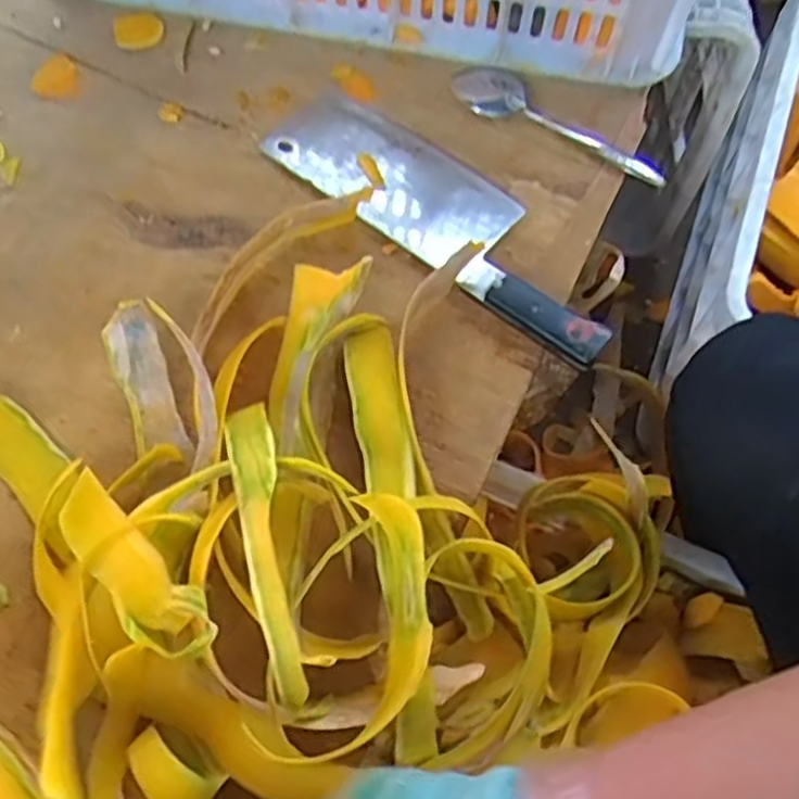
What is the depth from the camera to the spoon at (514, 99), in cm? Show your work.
Edges: (450, 86), (664, 175)
Physical size parallel to the image plane ≈ 16.2 cm
Apparent size = √((664 - 450)² + (175 - 86)²) = 232 px
Focal length ≈ 810 px
Distance from the camera = focal length · physical size / apparent size = 810 · 16.2 / 232 = 56.6 cm
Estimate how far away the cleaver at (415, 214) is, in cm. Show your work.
Edges: (288, 118), (611, 336)
Physical size parallel to the image plane ≈ 25.3 cm
Apparent size = √((611 - 288)² + (336 - 118)²) = 390 px
Distance from the camera = focal length · physical size / apparent size = 810 · 25.3 / 390 = 52.5 cm
